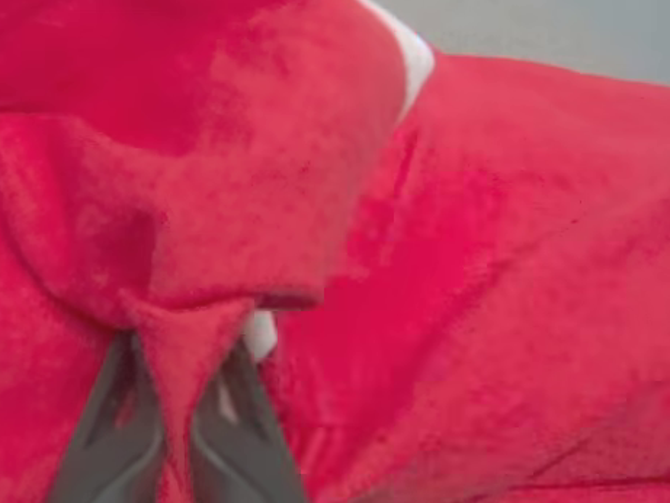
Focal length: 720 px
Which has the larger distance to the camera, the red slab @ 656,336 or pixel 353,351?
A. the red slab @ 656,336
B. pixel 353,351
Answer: A. the red slab @ 656,336
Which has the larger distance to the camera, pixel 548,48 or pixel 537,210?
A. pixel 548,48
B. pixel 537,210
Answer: A. pixel 548,48
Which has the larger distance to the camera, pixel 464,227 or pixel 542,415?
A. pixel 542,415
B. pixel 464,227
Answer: B. pixel 464,227
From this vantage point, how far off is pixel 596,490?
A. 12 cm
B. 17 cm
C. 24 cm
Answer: B. 17 cm
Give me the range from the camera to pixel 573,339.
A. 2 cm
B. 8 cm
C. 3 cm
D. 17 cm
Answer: D. 17 cm
